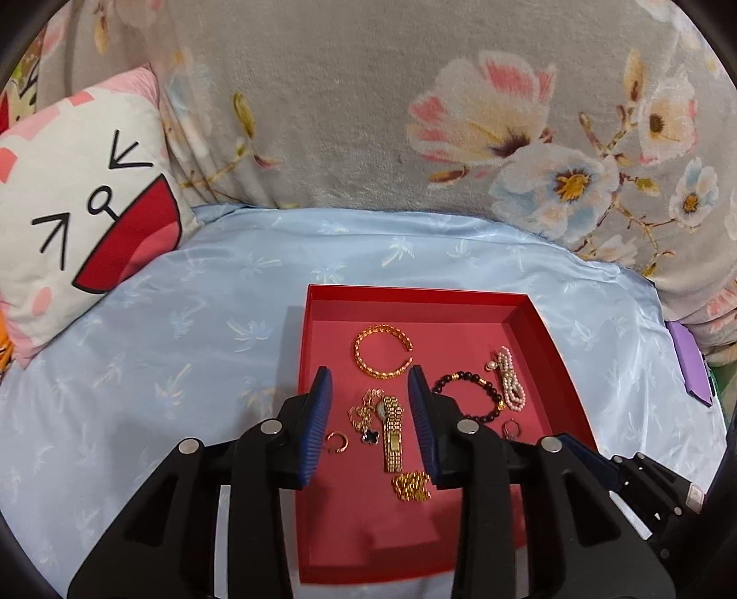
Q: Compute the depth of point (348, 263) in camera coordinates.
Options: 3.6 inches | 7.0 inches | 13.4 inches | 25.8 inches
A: 13.4 inches
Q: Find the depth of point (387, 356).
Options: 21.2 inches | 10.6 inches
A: 10.6 inches
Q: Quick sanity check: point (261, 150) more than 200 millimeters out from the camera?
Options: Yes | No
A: Yes
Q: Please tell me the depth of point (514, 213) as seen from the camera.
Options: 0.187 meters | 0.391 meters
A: 0.391 meters
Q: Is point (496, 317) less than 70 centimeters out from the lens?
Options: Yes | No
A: Yes
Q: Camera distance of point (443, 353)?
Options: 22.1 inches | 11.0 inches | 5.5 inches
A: 11.0 inches
